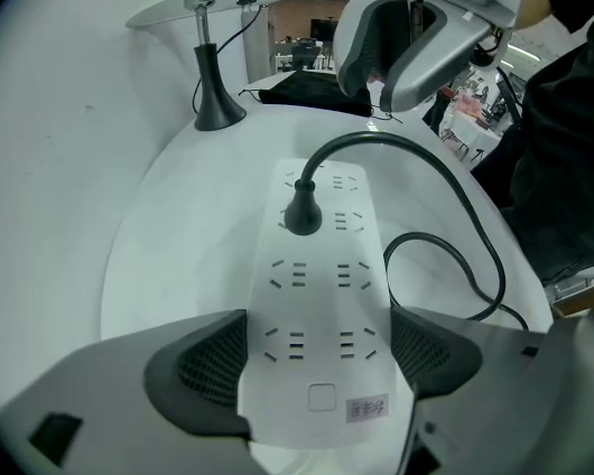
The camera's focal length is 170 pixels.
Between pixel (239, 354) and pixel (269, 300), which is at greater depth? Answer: pixel (269, 300)
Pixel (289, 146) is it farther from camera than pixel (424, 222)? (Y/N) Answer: Y
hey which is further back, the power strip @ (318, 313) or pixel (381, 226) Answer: pixel (381, 226)
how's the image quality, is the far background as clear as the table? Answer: The table is fairly clear, but the far background is small and harder to make out.
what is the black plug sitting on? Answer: the white power strip
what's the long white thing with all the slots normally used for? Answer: powering several devices at once
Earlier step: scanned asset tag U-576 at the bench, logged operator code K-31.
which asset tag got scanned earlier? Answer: U-576
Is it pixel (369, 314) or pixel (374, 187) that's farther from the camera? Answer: pixel (374, 187)
